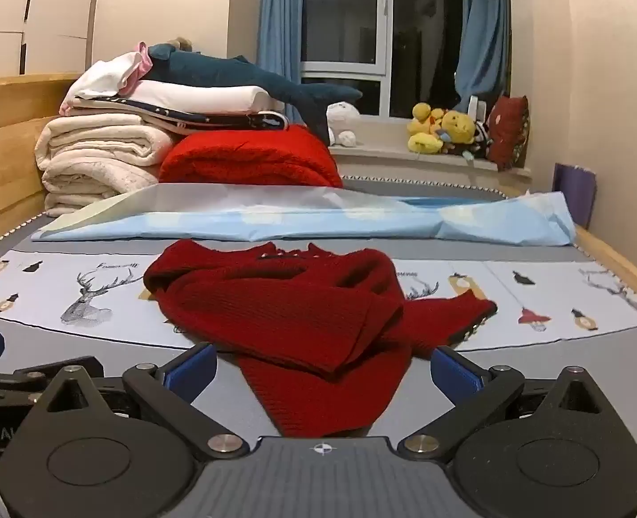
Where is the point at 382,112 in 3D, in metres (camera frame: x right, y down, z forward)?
(0.455, -1.058, 2.199)

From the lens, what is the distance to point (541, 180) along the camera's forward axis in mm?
1381

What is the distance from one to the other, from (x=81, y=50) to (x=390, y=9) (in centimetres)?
199.3

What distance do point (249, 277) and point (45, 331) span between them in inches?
16.47

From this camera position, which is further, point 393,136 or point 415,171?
point 393,136

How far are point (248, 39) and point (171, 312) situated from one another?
1.727 metres

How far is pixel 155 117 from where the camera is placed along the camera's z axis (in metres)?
0.983

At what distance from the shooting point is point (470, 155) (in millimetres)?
1457

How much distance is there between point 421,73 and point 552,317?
2.093 meters

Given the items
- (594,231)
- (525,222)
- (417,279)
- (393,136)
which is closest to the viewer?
(417,279)

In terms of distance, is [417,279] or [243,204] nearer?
[417,279]

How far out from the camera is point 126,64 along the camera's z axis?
0.915 m

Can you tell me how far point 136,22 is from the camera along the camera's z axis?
117.9cm

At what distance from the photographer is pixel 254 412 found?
0.366 metres

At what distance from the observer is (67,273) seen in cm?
65.5

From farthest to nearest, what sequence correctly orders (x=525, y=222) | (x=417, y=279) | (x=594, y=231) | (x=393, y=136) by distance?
(x=393, y=136) > (x=594, y=231) > (x=525, y=222) > (x=417, y=279)

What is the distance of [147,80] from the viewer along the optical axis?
100.9 cm

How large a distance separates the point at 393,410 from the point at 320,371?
0.340 feet

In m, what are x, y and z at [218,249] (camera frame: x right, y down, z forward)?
(-0.247, -0.024, 0.800)

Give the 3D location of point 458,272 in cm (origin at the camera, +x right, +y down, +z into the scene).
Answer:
(31.3, 2.9, 69.9)

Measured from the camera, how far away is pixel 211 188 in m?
0.967

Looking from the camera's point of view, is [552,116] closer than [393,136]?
Yes

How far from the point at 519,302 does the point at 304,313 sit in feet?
1.458
